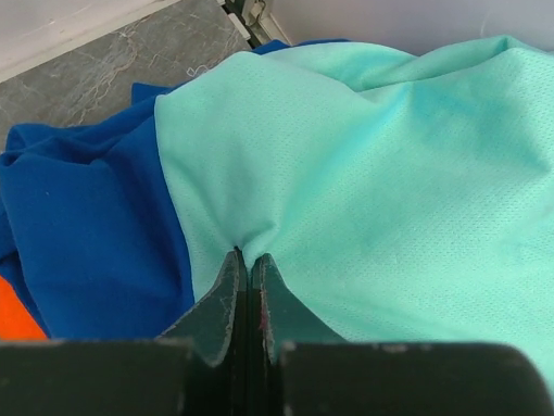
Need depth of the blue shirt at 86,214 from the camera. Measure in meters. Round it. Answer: Roughly 0.17 meters from the viewpoint.
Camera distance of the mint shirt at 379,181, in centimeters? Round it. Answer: 17 centimeters from the camera.
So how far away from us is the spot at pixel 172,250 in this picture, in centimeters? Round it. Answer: Around 18 centimeters.
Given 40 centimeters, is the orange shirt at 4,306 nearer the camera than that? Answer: yes
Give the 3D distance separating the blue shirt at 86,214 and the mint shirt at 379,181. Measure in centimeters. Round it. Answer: My estimate is 12 centimeters.
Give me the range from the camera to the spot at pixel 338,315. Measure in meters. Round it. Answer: Close to 0.15 meters.
